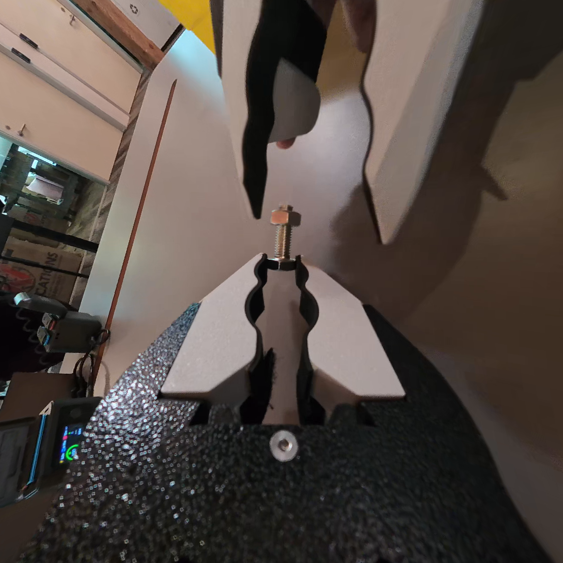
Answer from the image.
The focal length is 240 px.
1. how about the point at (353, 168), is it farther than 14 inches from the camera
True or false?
false
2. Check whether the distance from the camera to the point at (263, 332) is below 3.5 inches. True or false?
false
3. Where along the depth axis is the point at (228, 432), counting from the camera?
2.0 inches
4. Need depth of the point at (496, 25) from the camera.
4.9 inches
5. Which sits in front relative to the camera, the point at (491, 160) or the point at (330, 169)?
the point at (491, 160)
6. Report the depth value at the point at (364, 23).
4.2 inches
